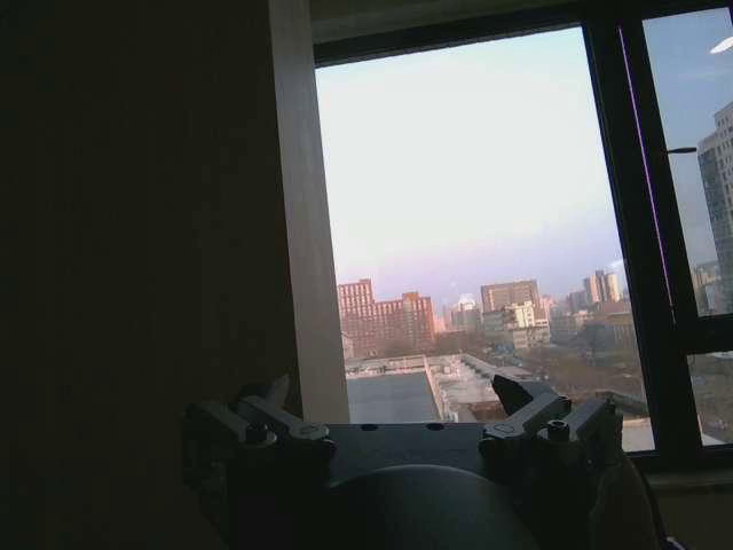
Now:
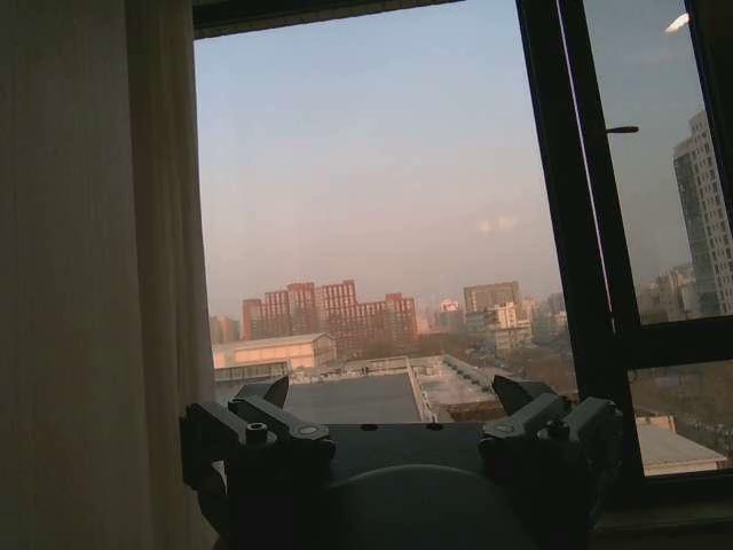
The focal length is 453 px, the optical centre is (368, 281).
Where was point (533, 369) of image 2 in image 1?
[550, 368]
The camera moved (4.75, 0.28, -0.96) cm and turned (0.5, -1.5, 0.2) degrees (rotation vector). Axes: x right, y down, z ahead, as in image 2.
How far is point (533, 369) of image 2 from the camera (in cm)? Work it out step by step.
In image 1: (550, 368)
Lens distortion: small
Without the rotation = (550, 368) rotated by (-0.5, 1.5, -0.2) degrees = (565, 372)
Disparity in x = 565 - 533 = 32 px
Pixels from centre = 565 - 368 = 197 px
Depth = (focal length · move right - pixels from centre · move ahead) / disparity = (453 · 4.75 - 197 · (-0.96)) / 32 = (2151.75 - (-189.12)) / 32 = 2340.87 / 32 = 73.2 cm
